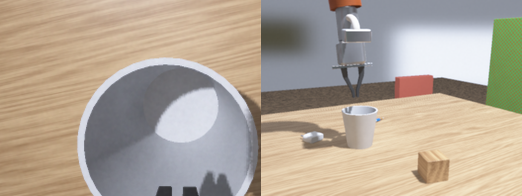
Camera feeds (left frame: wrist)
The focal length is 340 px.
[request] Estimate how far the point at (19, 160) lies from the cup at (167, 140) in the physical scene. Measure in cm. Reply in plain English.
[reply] ~10.8 cm
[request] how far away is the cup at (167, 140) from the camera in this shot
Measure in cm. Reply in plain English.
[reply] 23.9 cm or so.
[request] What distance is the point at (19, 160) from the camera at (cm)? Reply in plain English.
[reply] I'd say 27.1 cm.
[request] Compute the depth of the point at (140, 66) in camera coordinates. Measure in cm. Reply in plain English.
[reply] 15.2 cm, roughly.
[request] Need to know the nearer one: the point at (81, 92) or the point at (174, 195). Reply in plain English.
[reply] The point at (174, 195) is closer.
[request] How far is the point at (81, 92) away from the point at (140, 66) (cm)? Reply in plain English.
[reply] It comes to 10.5 cm.
